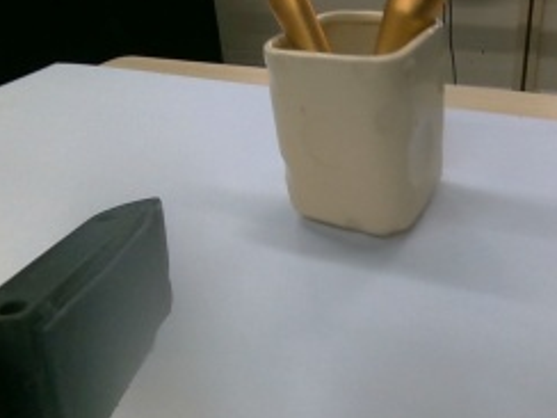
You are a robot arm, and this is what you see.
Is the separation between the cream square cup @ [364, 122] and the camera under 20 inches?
yes

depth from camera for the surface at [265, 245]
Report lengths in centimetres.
29.8 centimetres

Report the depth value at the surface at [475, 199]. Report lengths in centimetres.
29.9 centimetres

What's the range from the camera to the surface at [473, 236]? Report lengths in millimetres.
272 millimetres

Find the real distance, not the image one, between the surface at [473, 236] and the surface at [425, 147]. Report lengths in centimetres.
5.8 centimetres

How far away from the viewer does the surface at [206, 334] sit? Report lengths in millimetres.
250 millimetres

